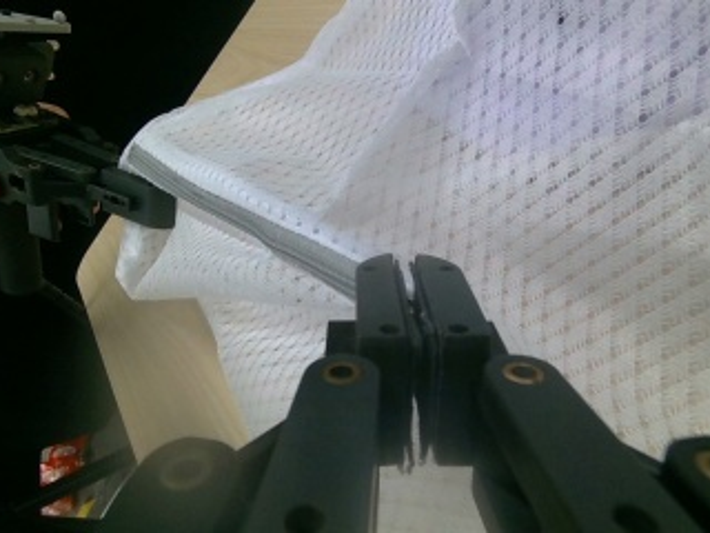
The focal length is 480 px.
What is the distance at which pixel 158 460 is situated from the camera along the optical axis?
56 mm

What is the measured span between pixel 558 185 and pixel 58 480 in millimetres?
1494

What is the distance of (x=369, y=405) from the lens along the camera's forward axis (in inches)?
2.43

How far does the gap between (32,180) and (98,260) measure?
0.27m

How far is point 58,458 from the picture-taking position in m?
1.39

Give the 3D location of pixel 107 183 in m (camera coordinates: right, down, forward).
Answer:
(-0.109, -0.037, 0.213)

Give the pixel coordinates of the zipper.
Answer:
(260, 227)

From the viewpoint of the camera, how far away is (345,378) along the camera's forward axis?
69mm

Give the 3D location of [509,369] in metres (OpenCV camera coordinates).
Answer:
(0.022, 0.015, 0.068)

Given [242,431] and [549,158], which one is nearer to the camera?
[549,158]

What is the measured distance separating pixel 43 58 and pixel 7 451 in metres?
1.32

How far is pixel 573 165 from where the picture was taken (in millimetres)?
151

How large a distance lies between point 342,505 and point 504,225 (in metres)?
0.13

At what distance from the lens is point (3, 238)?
0.26 meters

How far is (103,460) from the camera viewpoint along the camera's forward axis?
1296 millimetres

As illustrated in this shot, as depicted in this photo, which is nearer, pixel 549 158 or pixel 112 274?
pixel 549 158

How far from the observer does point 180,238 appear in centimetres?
22.3

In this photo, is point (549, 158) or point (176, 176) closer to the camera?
point (549, 158)
